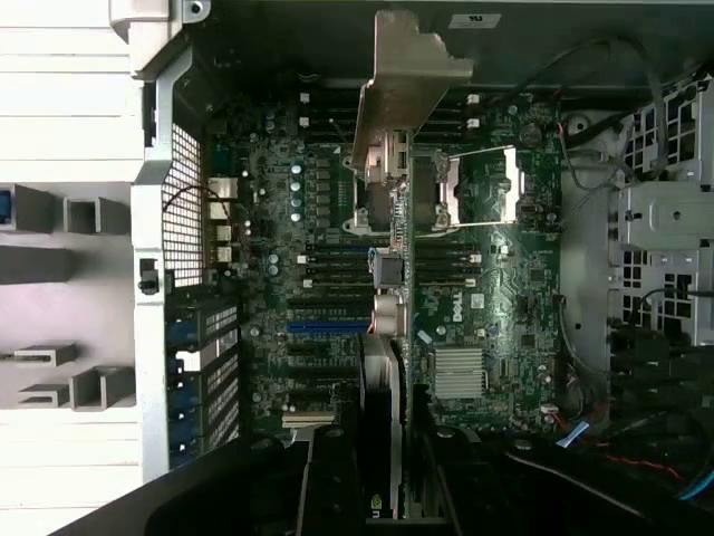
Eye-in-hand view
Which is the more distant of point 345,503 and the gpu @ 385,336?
Looks like the gpu @ 385,336.

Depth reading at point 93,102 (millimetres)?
Roughly 399 mm from the viewpoint.

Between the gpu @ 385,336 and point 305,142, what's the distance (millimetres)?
Looks like 276 mm.

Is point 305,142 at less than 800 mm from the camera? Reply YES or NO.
YES

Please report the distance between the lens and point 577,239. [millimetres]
Depth: 403 mm.

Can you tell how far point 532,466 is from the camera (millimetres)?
It's 94 mm away.

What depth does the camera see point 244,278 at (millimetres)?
Close to 386 mm.

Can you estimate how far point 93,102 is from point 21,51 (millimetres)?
It's about 79 mm.

